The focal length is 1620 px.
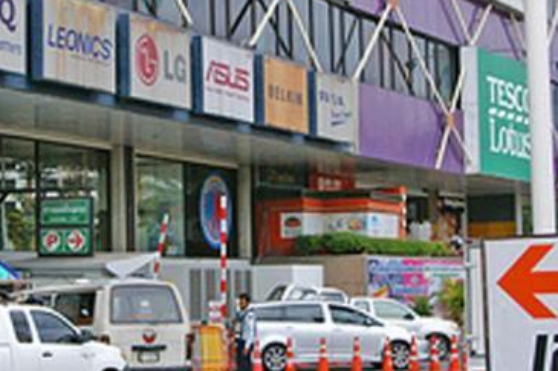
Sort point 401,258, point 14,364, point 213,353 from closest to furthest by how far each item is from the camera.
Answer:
point 14,364 < point 213,353 < point 401,258

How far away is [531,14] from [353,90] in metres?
26.6

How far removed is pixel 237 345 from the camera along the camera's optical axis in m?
27.5

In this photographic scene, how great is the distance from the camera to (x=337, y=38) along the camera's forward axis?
44.2 meters

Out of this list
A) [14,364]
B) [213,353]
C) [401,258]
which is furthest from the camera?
[401,258]

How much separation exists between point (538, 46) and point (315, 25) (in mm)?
26587

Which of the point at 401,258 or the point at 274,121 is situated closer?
the point at 274,121

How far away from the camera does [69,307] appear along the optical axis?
90.2ft

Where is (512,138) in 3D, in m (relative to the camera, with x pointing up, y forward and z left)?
(1.59, 54.49, -7.84)

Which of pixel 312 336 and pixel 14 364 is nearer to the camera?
pixel 14 364

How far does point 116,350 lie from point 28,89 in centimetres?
823

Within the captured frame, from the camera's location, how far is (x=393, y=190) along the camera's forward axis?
49.6 m

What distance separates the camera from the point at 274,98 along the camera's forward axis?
39186 millimetres

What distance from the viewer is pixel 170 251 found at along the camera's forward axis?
138 ft

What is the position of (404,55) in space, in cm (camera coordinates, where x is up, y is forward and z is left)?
(387, 4833, -373)

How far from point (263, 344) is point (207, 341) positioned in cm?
203

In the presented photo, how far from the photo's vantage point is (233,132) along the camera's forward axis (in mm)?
38222

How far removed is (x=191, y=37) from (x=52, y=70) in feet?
18.3

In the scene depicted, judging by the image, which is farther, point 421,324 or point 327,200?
point 327,200

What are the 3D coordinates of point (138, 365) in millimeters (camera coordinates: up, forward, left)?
(-3006, 27101, 2345)

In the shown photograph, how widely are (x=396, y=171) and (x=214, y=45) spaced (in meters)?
14.9

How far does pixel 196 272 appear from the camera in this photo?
42.1m

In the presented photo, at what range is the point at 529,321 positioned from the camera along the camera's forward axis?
11.5 m
